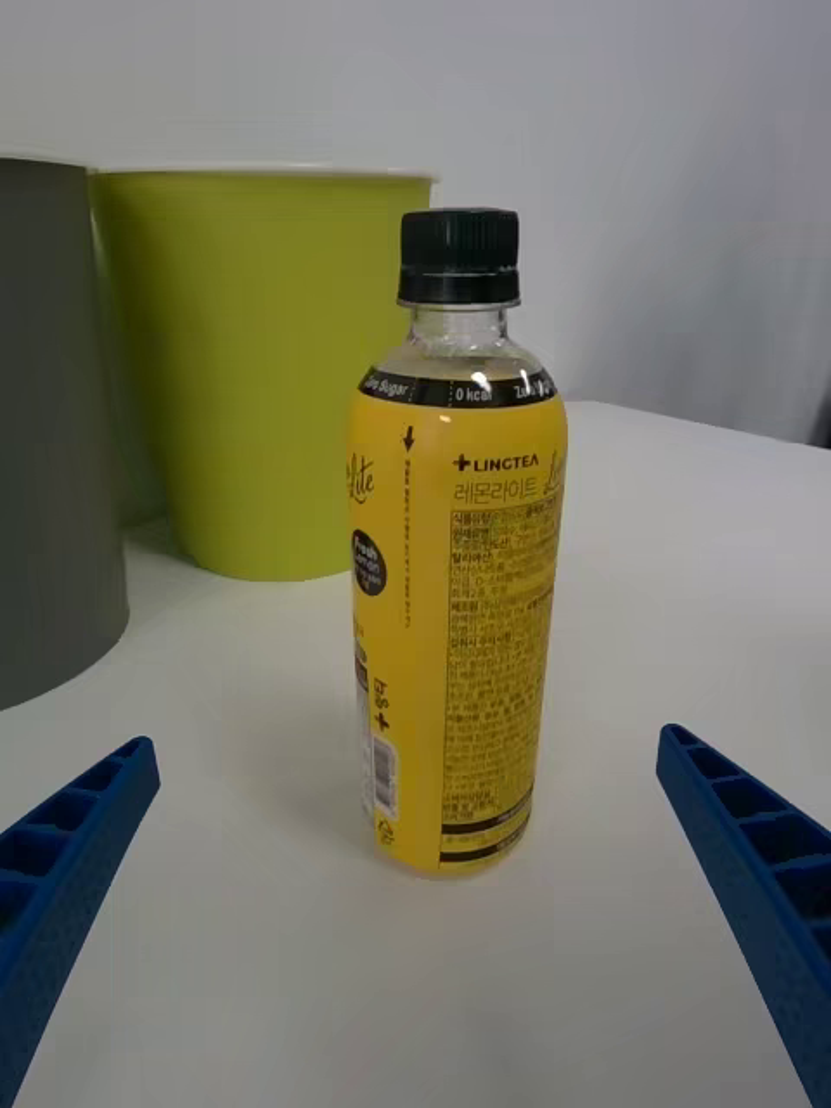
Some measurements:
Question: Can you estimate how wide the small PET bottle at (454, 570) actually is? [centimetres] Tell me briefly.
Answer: The span of the small PET bottle at (454, 570) from edge to edge is 5.9cm.

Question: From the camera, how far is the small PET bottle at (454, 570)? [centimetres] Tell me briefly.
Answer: In camera coordinates, the small PET bottle at (454, 570) has a depth of 18.0cm.

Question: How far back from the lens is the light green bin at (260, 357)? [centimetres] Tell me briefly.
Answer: The light green bin at (260, 357) appears at a camera distance of 36.0cm.

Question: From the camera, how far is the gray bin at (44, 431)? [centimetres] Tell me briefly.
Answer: The gray bin at (44, 431) has a depth from the camera of 28.4cm.

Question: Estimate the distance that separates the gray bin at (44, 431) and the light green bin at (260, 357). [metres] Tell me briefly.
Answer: Going straight from the gray bin at (44, 431) to the light green bin at (260, 357) covers 0.119m.

